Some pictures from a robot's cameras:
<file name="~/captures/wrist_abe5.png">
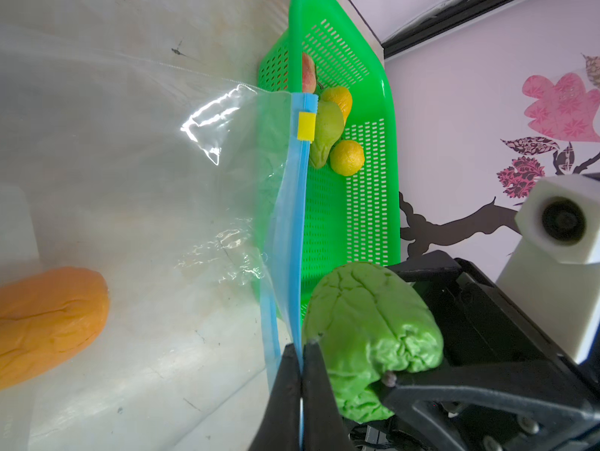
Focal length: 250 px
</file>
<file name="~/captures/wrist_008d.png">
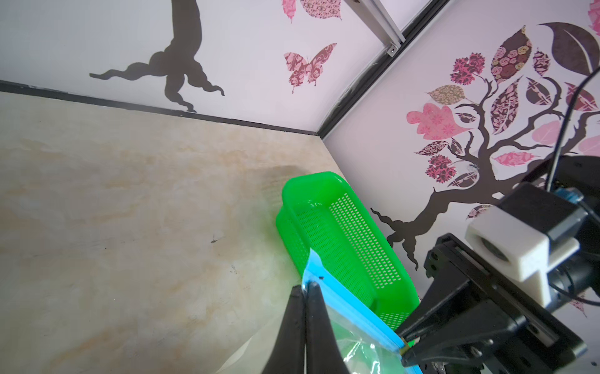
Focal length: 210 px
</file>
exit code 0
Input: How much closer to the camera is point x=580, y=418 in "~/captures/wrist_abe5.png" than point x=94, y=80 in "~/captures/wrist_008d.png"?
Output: 28 cm
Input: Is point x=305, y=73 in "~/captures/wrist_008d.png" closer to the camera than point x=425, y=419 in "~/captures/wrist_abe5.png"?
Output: no
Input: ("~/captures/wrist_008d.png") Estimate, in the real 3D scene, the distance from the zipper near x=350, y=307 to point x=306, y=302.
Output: 5 cm
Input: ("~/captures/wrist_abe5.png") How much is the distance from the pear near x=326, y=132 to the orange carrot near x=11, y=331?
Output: 32 cm
